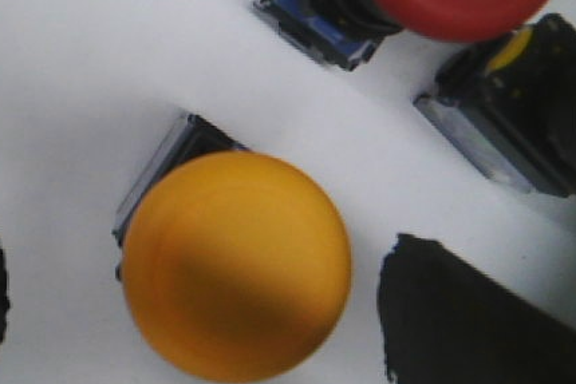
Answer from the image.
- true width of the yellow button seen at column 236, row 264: 3.8 centimeters
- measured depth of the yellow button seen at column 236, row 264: 10.7 centimeters
